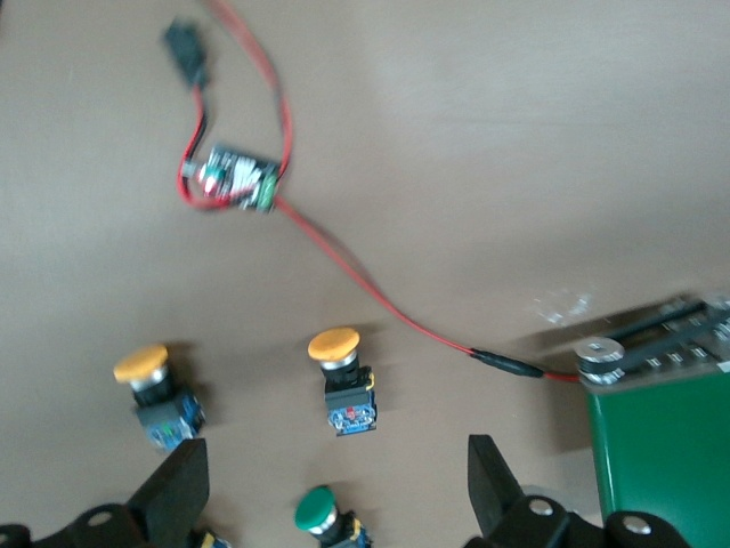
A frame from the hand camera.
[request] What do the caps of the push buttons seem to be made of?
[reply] Plastic, by the look of it
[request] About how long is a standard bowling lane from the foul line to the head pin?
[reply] It is about 18.3 metres, or 60 feet, long.
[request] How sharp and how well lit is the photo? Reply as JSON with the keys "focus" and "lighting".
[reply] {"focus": "somewhat soft and blurry", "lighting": "fairly even indoor light with soft shadows"}
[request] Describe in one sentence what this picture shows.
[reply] Seen from above, several push-button switches lie on a plain grey-beige surface near a small wired circuit board and a green box-like device, with dark gripper jaws at the bottom edge.
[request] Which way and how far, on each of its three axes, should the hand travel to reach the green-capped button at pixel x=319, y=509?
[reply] 3.0 cm to the left, 14.7 cm down and 18.9 cm forward in the gripper frame.
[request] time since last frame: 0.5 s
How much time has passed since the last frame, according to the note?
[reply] The note says 0.5 s have passed since the last frame.
